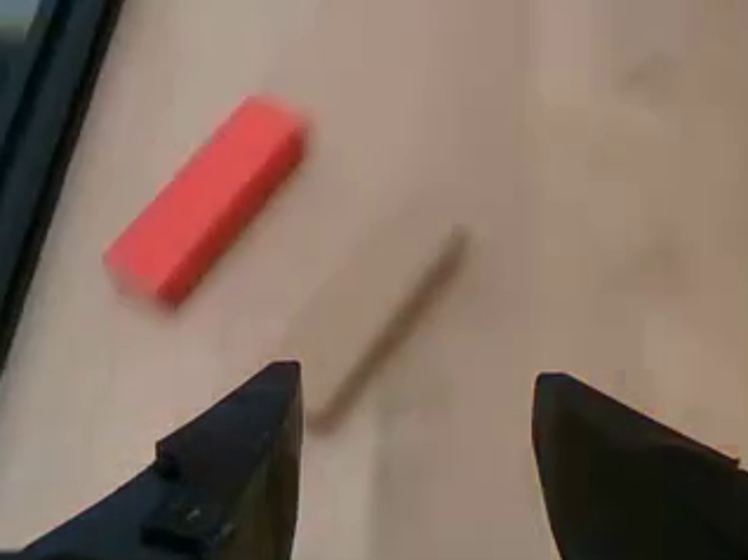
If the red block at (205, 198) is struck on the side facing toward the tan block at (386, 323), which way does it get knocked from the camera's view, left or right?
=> Left
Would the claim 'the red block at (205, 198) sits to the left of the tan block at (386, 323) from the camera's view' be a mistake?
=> No
